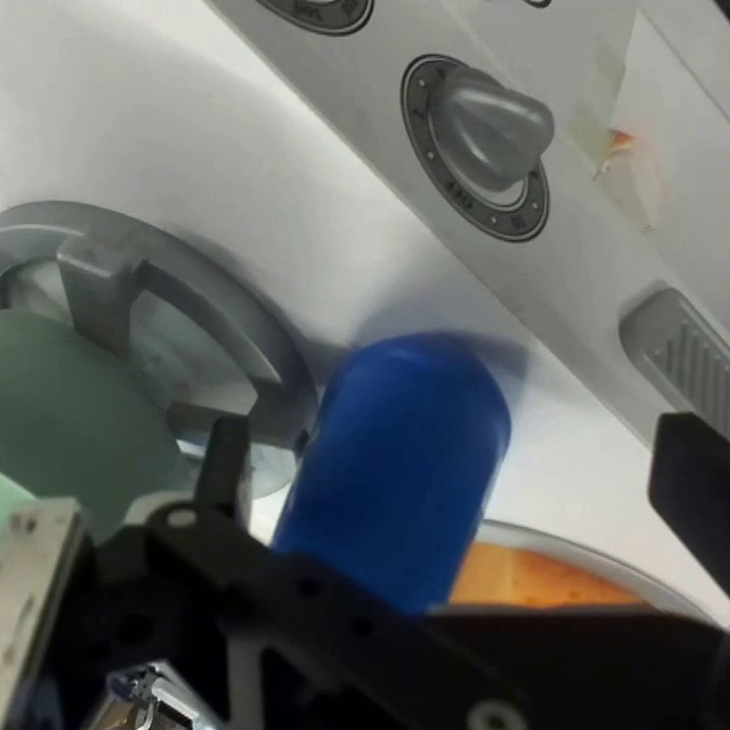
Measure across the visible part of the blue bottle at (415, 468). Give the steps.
Actual span: about 4.2 cm
Edge pixels: (315, 432), (487, 495)
Span in pixels = sqrt((487 - 315)^2 + (495 - 432)^2) = 183 px
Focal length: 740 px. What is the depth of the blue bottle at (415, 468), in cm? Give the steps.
Depth = focal length * actual span / span in pixels = 740 * 4.2 / 183 = 17.0 cm
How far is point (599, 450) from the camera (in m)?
0.198
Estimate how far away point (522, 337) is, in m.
0.181
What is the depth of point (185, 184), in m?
0.187
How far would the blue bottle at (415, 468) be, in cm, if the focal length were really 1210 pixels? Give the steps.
Depth = focal length * actual span / span in pixels = 1210 * 4.2 / 183 = 27.8 cm
